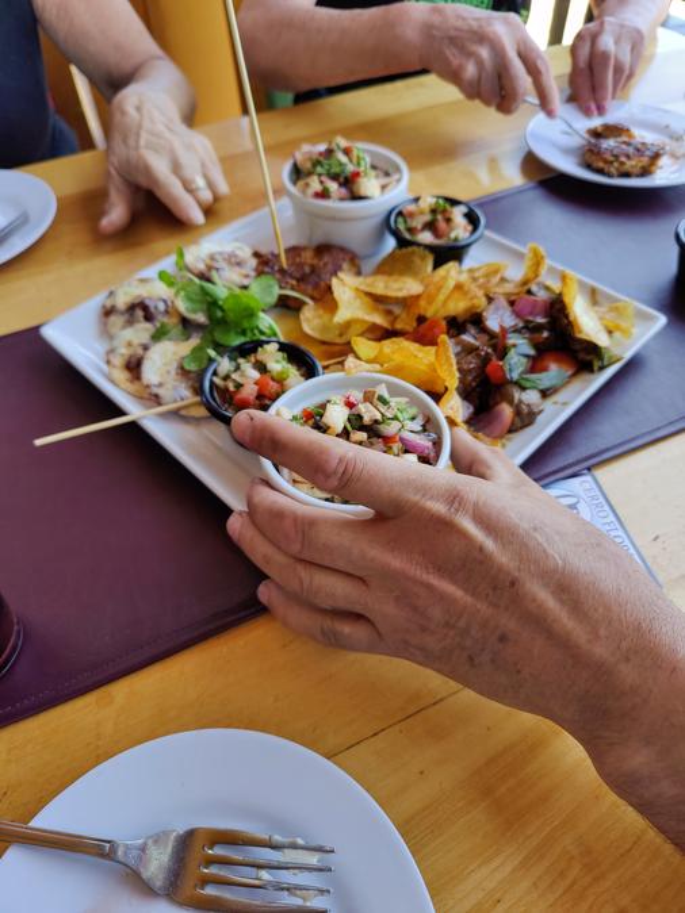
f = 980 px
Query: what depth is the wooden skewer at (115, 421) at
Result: 0.493 meters.
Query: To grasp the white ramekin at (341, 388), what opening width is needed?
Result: 0.090 meters.
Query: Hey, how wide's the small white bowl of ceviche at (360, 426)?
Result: 0.089 meters.
